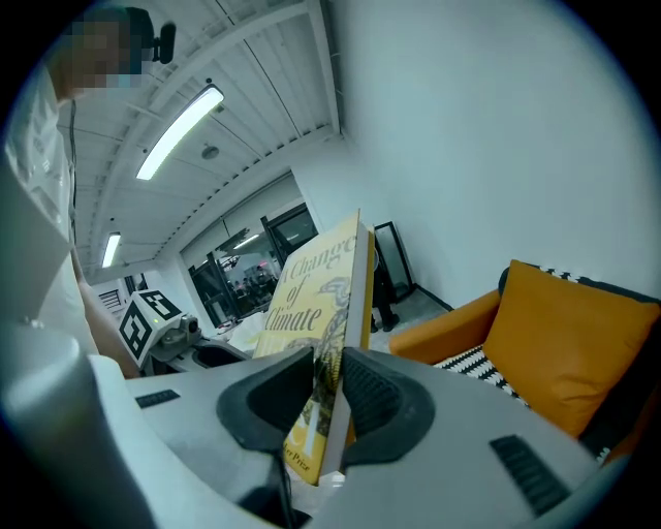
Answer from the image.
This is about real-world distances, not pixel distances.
A straight line from pixel (400, 285) to pixel (334, 327) would be 2.09 m long.
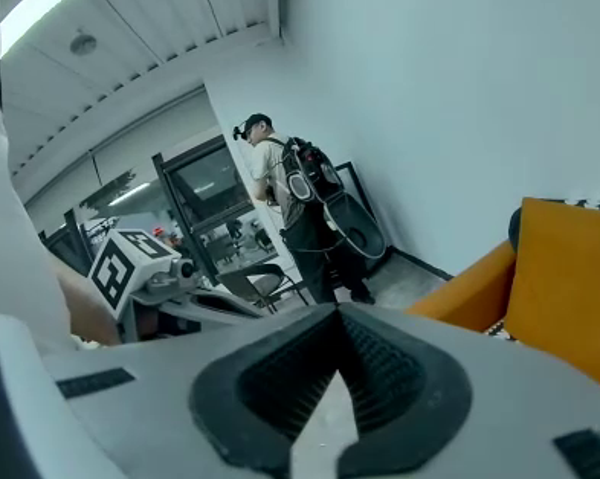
A straight line from pixel (425, 334) to pixel (490, 316) would be 0.73 m long.
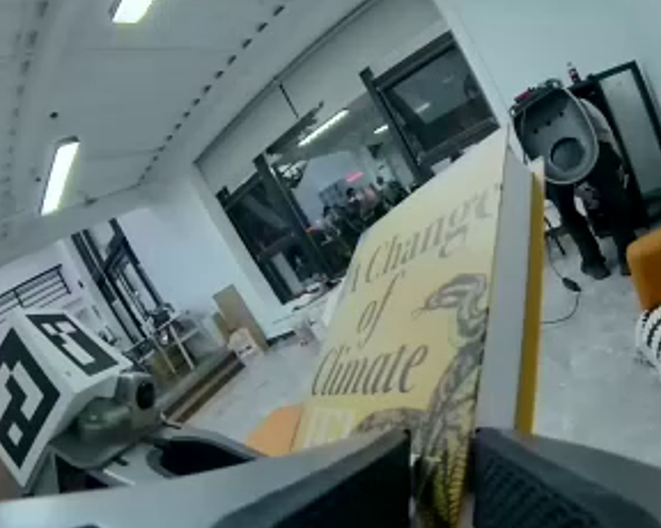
A straight line from pixel (455, 76) to pixel (308, 51) would be 1.38 m long.
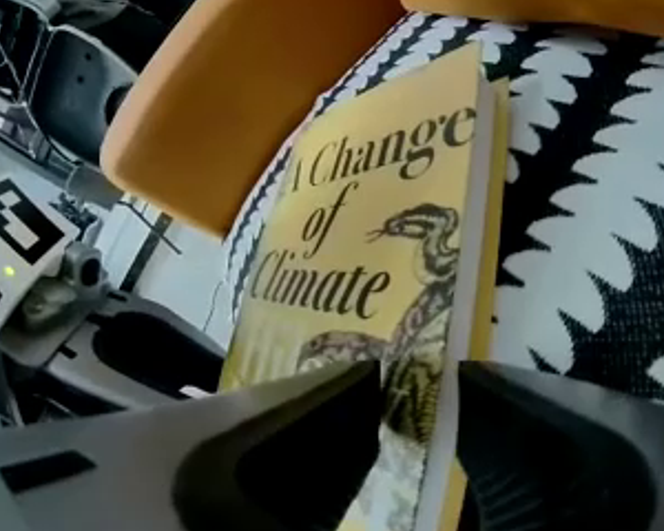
A straight line from pixel (133, 109) to pixel (255, 355) would be 0.32 m long.
